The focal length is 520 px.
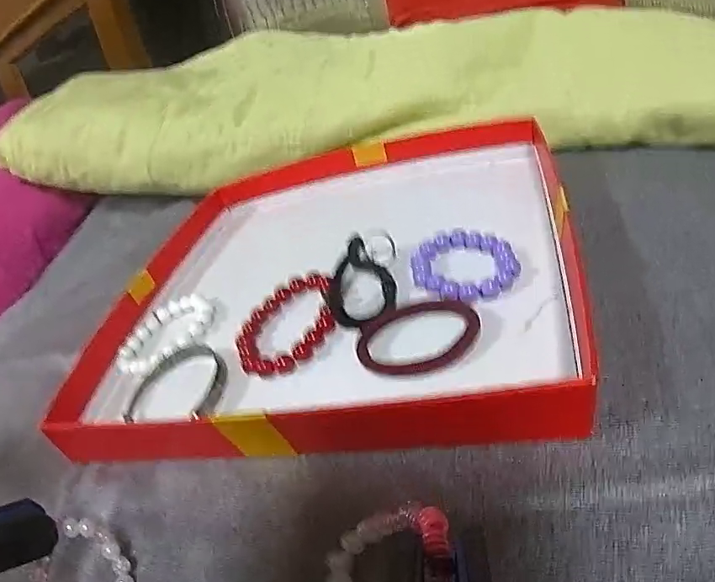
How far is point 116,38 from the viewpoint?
86.0 centimetres

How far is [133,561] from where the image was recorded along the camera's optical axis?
178mm

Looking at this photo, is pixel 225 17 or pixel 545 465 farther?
pixel 225 17

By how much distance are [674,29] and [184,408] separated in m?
0.475

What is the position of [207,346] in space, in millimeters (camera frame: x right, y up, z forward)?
(-80, -27, 266)

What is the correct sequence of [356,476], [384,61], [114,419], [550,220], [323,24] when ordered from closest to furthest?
[356,476], [114,419], [550,220], [384,61], [323,24]

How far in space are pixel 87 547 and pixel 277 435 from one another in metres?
0.111

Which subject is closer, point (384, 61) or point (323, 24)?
point (384, 61)

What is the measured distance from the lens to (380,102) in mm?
424

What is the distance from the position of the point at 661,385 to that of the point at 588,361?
0.138 feet

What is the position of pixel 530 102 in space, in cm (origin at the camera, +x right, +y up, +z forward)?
(13.0, 15.7, 38.0)

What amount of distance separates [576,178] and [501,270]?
136 mm

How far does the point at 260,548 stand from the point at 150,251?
0.354 m

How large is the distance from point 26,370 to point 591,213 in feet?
1.416

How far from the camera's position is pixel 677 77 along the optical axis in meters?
0.330

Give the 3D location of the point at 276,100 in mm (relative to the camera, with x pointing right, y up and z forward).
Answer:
(-79, 181, 464)

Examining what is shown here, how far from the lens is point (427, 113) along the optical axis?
41.8cm

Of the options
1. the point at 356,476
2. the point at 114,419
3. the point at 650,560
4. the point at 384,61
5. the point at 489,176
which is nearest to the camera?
the point at 650,560

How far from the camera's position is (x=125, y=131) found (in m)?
0.484

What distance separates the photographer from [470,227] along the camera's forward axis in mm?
294

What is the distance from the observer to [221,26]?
1.014 meters

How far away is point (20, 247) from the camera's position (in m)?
0.534

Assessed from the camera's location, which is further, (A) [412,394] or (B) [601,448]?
(A) [412,394]
